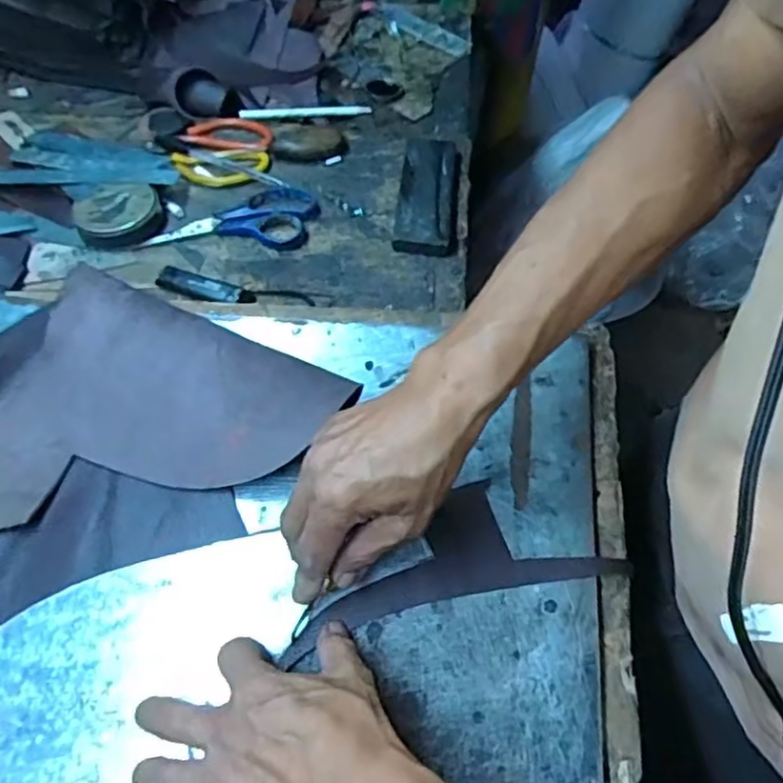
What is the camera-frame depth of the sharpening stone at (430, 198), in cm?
63.9
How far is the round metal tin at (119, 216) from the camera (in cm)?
61.4
